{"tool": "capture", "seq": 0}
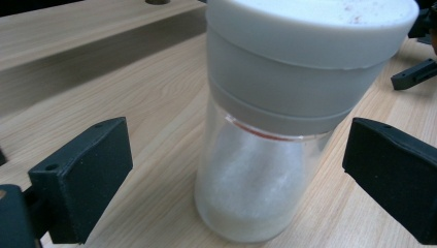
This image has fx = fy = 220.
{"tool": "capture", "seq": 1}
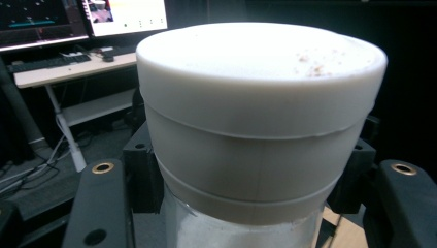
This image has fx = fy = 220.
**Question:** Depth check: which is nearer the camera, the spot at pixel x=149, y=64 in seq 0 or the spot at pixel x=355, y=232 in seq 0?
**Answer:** The spot at pixel x=355, y=232 in seq 0, I think.

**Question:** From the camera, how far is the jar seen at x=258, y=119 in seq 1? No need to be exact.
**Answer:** Depth: 48 mm.

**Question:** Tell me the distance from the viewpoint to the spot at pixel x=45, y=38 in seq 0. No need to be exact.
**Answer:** Estimated at 305 mm.

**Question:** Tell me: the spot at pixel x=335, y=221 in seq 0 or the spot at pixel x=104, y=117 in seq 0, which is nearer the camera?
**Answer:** The spot at pixel x=335, y=221 in seq 0 sits closer.

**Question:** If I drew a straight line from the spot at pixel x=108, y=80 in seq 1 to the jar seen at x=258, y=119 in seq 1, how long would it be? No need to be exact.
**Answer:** approx 2488 mm

